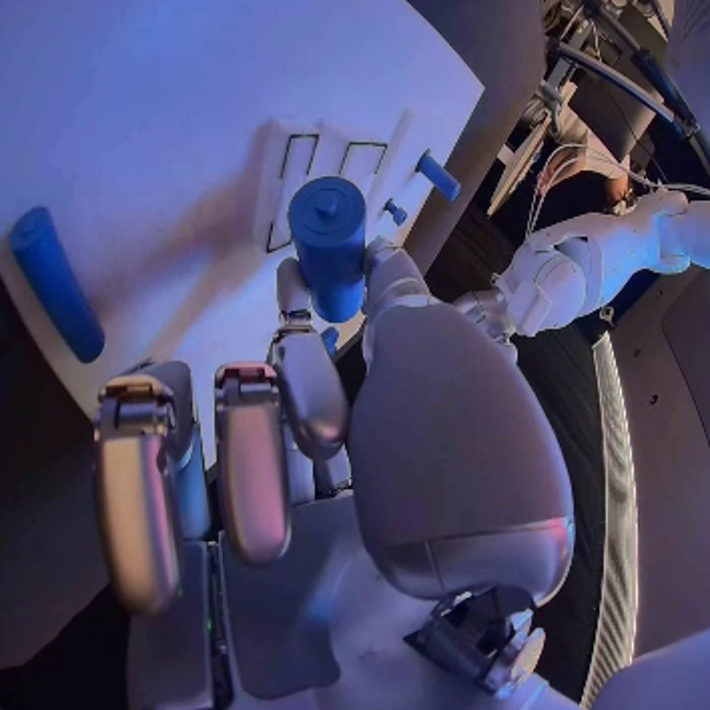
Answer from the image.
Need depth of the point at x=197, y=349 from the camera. 16.0 cm
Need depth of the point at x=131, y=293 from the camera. 9.4 cm
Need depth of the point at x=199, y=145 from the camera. 8.1 cm
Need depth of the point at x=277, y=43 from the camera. 7.4 cm
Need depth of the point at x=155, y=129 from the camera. 6.3 cm
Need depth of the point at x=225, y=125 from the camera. 8.4 cm
